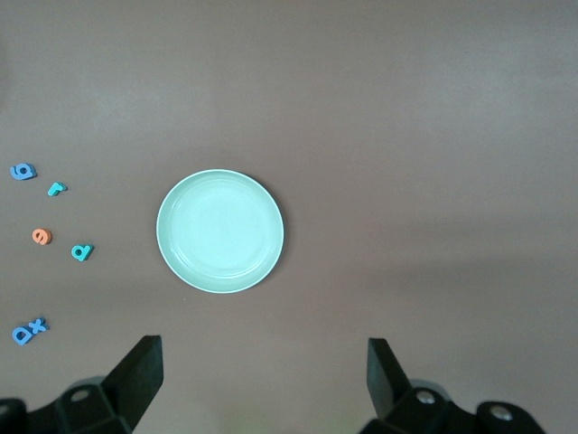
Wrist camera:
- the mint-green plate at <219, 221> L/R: left
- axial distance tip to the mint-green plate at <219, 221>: 40 cm
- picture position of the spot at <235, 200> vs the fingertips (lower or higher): higher
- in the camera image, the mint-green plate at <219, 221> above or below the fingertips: above
